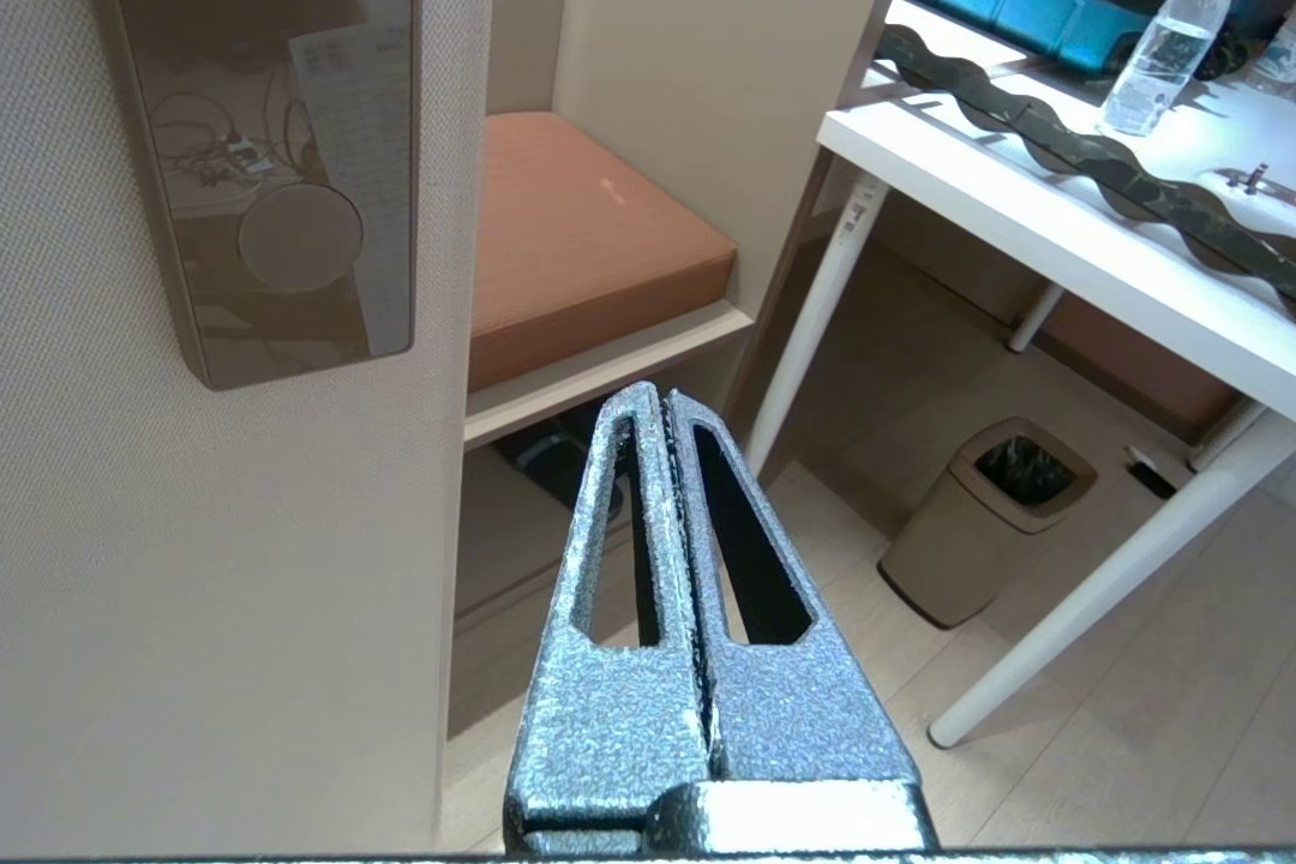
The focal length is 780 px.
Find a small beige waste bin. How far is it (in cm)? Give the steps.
Position in the image: (1017, 478)
Edge pixels: (908, 601), (1053, 437)
Span in pixels = √((1053 - 908)² + (601 - 437)²) = 219 px
Physical span ≈ 34.7 cm
Depth = focal length × physical span / span in pixels = 780 × 34.7 / 219 = 123.6 cm
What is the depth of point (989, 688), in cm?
104.9
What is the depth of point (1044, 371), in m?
1.872
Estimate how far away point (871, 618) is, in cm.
129.0
